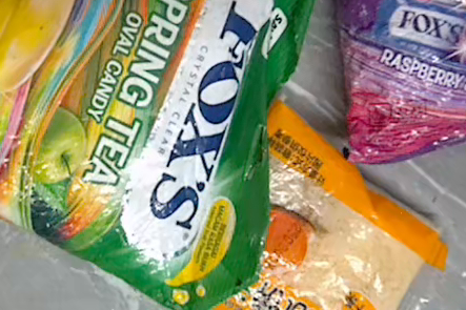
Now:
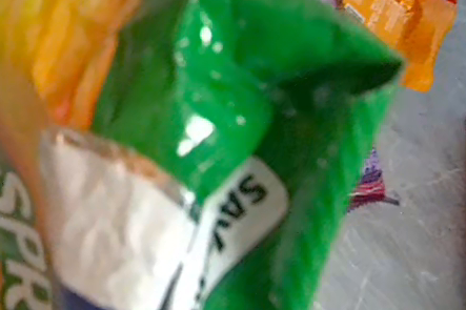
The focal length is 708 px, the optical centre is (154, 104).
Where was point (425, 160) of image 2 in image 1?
out of view
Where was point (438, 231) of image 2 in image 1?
out of view
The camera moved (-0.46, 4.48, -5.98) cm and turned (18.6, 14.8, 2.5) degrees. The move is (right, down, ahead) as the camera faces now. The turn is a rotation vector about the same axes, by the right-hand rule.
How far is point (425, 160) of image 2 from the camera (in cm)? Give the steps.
In image 1: out of view, so can't triangulate
Depth by eye ≈ 41.5 cm
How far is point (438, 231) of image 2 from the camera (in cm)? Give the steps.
In image 1: out of view, so can't triangulate
Depth by eye ≈ 40.3 cm
